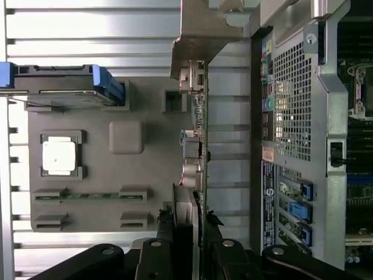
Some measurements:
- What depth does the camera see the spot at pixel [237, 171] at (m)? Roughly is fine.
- Around 0.40 m.
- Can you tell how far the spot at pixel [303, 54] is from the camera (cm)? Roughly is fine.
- Around 26 cm.
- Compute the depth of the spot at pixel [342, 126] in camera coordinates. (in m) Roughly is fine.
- Around 0.23 m.
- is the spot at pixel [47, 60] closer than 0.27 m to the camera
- No.
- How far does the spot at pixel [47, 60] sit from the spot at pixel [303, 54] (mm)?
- Around 318 mm.
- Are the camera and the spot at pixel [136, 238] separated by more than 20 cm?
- Yes.
